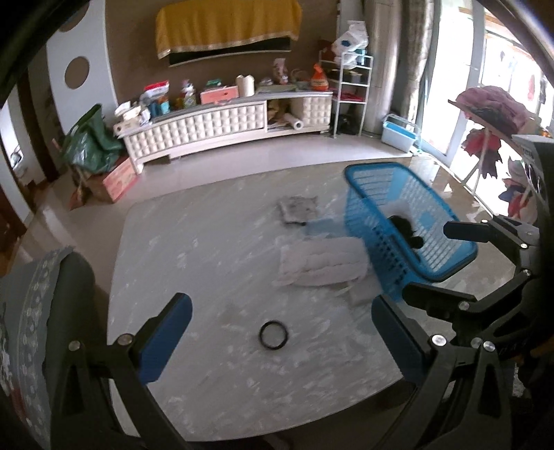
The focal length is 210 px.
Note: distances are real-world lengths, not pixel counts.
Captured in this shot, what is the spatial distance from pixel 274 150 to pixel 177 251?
1304mm

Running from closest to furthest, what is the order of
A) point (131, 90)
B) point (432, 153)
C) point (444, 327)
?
point (444, 327), point (131, 90), point (432, 153)

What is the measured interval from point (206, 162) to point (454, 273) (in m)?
1.52

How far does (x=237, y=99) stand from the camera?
126.1 centimetres

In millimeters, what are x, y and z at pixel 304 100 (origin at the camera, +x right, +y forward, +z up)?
(200, 1448, 1039)

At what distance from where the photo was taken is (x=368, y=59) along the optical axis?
1189 millimetres

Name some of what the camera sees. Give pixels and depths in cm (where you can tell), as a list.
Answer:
- black ring (273, 335)
- white padded cloth (321, 264): 35.9 cm
- marble bench (207, 249): 39.8 cm

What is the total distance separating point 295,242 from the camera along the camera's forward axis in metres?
0.41

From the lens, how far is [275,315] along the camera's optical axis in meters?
0.31

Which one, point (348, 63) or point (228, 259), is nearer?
point (228, 259)

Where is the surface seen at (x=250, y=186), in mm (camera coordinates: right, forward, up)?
(-74, 531, 116)

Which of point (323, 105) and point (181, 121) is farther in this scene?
point (323, 105)

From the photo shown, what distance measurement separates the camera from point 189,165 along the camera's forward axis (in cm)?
138.6

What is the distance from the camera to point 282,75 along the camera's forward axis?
4.222 feet

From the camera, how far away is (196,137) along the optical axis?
1.37 m

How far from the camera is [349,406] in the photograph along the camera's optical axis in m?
0.21

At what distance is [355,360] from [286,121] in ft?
5.84

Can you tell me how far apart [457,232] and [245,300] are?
0.31m
